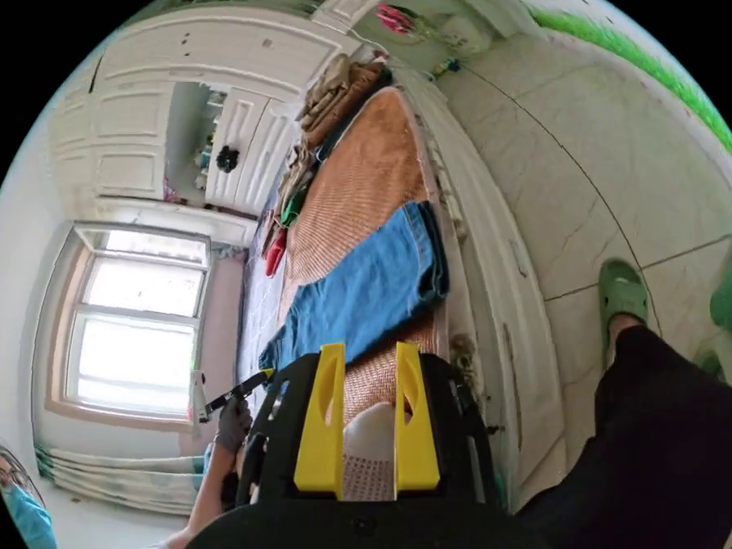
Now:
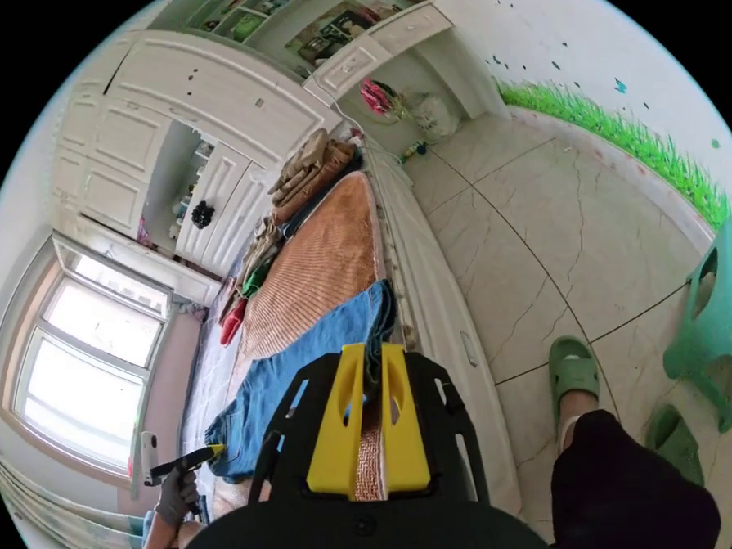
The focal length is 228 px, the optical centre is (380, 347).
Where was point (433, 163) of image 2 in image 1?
[467, 79]
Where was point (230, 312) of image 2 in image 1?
[271, 244]
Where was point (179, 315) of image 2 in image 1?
[220, 260]
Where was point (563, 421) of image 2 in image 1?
[612, 345]
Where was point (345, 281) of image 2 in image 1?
[390, 184]
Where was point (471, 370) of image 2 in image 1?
[521, 279]
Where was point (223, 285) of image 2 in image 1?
[260, 222]
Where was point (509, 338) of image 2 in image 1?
[560, 255]
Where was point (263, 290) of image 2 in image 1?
[303, 215]
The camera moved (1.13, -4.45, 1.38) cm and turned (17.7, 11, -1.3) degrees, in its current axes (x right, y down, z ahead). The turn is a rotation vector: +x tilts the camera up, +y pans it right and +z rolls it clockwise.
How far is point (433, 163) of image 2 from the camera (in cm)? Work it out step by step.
Same point in image 1: (467, 79)
Lens distortion: too large to triangulate
Depth by eye ≈ 126.0 cm
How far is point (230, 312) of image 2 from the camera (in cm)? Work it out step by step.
Same point in image 1: (271, 244)
Lens distortion: too large to triangulate
Depth by eye ≈ 88.8 cm
